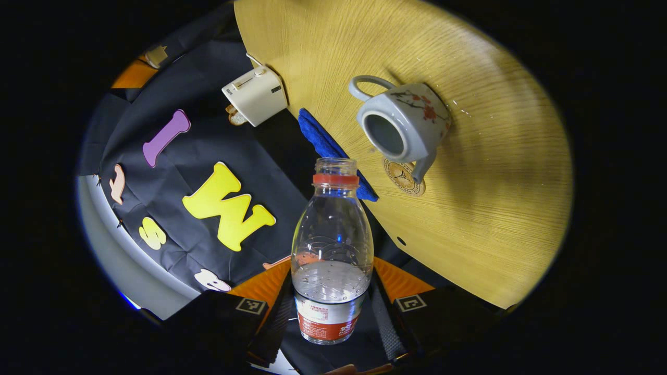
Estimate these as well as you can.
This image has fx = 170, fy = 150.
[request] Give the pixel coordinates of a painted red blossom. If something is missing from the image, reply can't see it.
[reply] column 429, row 112
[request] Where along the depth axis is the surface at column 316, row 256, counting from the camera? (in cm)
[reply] 8.8
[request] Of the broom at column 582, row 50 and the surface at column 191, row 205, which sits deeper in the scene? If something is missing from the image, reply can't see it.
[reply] can't see it
